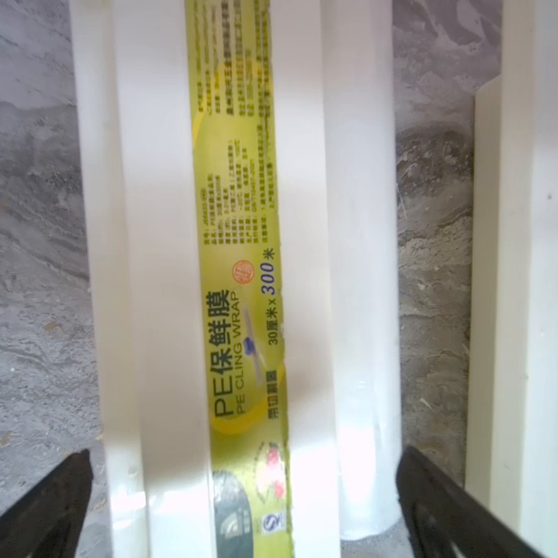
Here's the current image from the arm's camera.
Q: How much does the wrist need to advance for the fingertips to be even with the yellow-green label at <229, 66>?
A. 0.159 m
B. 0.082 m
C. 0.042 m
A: C
